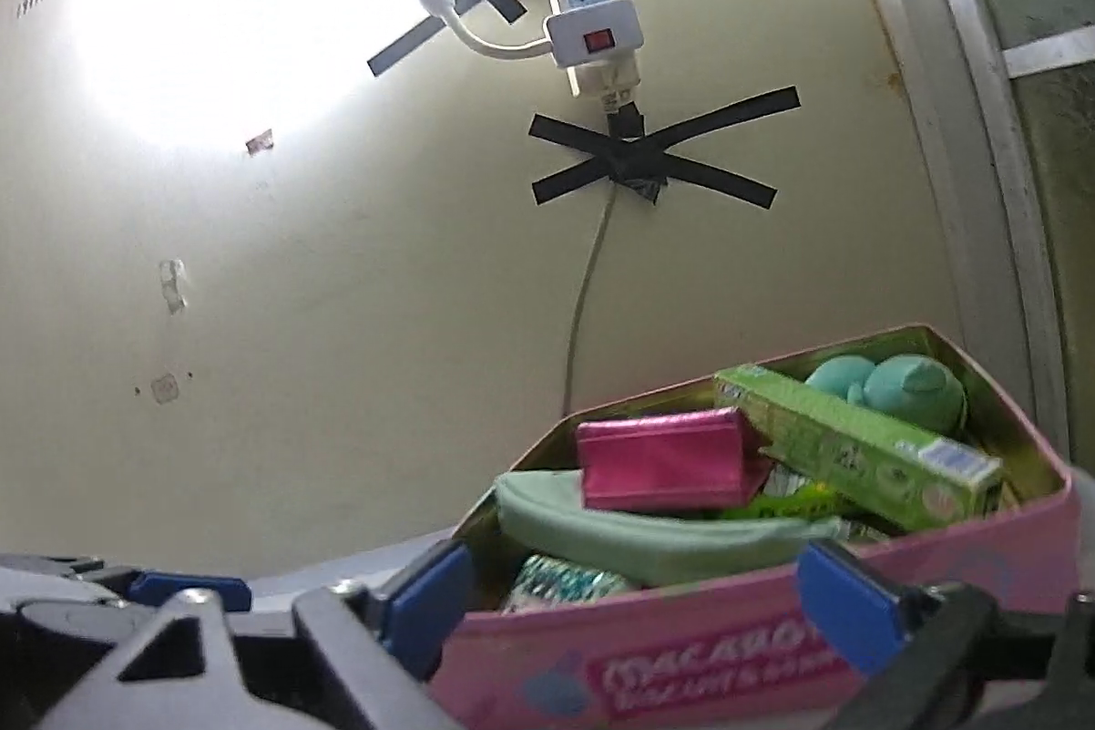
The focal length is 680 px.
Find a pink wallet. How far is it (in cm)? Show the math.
Location: (684, 459)
Opposite edges: (584, 472), (758, 454)
Size in pixels = sqrt((758 - 584)**2 + (472 - 454)**2) = 175 px
Actual size ~ 10.1 cm
Distance from the camera = focal length * actual size / size in pixels = 680 * 10.1 / 175 = 39.2 cm
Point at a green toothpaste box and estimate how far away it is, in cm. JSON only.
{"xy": [923, 480], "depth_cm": 31.6}
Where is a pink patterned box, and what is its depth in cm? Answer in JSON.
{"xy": [730, 649], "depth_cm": 24.5}
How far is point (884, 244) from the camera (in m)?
0.571
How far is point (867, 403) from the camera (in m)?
0.420
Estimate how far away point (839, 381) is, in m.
0.438
